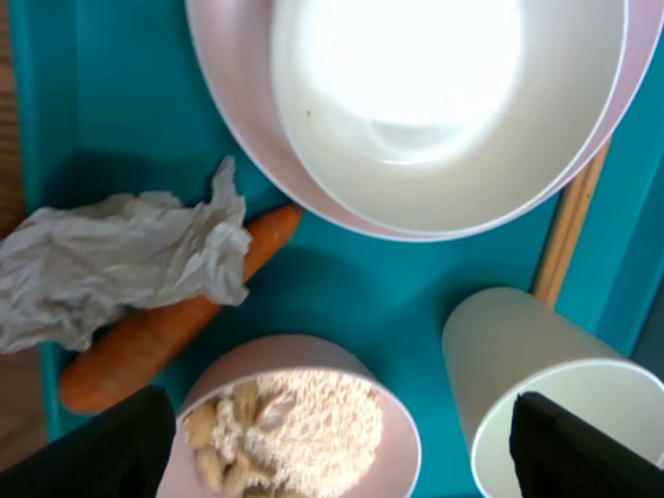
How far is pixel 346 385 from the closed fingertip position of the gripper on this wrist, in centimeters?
13.2

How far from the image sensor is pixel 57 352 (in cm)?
19.2

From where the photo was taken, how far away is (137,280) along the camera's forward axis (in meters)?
0.164

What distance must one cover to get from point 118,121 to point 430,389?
204 mm

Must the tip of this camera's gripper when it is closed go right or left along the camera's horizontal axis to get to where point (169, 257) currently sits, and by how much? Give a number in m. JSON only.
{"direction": "left", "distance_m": 0.062}

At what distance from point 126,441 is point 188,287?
91 millimetres

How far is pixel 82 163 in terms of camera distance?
0.181 m

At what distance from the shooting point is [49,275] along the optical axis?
16.7 cm

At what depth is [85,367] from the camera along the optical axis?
185mm

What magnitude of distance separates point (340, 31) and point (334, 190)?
6.7 cm

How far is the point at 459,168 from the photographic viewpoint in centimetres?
19.1

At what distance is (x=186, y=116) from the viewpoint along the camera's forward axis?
0.594 feet

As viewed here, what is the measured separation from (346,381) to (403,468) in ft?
0.162

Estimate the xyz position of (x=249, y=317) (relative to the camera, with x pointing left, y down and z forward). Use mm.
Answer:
(39, 33, 217)

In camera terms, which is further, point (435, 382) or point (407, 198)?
point (435, 382)

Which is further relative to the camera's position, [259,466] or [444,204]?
[259,466]

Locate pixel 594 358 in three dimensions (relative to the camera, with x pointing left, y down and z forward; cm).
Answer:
(-9.0, 3.8, 15.0)

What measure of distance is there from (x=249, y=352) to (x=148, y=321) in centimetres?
4.4

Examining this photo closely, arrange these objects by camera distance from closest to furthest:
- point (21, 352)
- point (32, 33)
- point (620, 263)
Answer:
1. point (32, 33)
2. point (21, 352)
3. point (620, 263)

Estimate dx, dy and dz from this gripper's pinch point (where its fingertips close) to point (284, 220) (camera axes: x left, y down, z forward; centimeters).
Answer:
(2.1, -4.6, 9.3)

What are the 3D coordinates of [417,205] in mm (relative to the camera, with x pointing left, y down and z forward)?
(-33, -17, 175)

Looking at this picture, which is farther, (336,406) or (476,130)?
(336,406)

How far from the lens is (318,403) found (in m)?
0.220

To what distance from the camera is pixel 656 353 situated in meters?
0.241

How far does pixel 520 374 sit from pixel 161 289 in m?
0.131

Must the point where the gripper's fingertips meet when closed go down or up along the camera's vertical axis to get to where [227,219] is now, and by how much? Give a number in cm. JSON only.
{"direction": "up", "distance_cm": 4.5}

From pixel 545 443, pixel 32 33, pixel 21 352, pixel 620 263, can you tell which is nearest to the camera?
pixel 545 443
